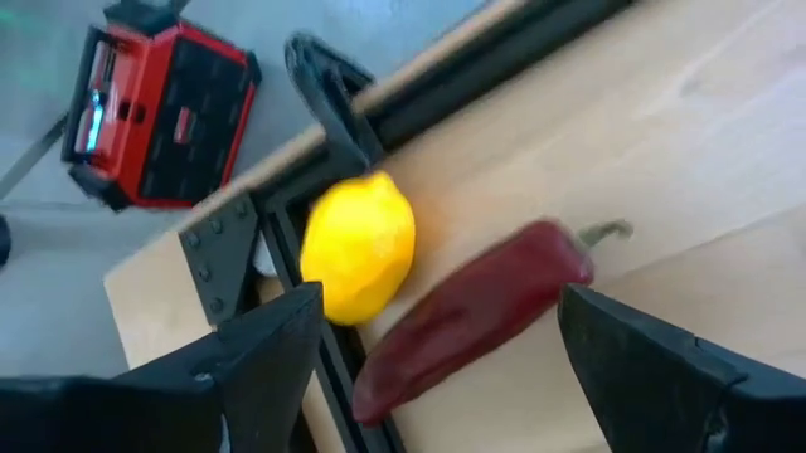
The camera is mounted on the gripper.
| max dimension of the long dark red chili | 132 mm |
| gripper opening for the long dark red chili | 33 mm |
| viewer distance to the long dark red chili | 158 mm |
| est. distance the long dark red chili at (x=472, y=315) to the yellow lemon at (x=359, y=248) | 52 mm |
